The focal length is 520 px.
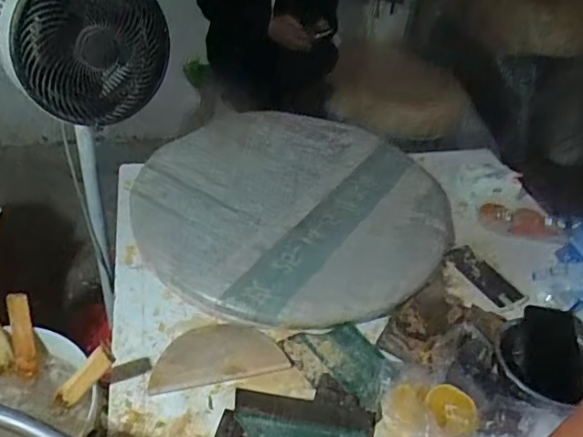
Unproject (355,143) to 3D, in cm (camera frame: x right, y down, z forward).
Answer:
(15.6, -18.3, 128.4)

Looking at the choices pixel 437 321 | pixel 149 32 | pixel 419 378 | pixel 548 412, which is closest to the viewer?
pixel 548 412

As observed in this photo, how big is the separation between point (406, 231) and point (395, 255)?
69 millimetres

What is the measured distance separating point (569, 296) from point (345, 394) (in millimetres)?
461

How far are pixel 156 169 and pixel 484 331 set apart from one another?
74.3 cm

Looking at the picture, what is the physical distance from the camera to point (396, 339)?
0.860m

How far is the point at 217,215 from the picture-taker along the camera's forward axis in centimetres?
104.7

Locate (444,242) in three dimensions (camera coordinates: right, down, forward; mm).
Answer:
(315, 50, 1075)

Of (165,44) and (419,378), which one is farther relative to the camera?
(165,44)

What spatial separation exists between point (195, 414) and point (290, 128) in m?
0.758

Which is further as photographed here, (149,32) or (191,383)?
(149,32)

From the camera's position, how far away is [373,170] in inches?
47.20

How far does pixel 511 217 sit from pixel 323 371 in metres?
0.482

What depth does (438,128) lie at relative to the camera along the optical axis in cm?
210.7

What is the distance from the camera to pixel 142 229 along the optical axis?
995 millimetres

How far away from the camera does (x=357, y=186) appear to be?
113.6 centimetres

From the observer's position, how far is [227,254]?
0.964 meters

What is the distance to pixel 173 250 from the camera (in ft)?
3.140

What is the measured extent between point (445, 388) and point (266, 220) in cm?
46.7

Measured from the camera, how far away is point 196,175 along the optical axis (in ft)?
3.736

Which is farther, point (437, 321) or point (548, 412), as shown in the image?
point (437, 321)

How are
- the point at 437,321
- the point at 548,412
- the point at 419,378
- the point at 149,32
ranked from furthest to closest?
the point at 149,32 → the point at 437,321 → the point at 419,378 → the point at 548,412

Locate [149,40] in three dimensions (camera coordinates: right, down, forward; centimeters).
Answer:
(-28.0, -35.1, 103.1)
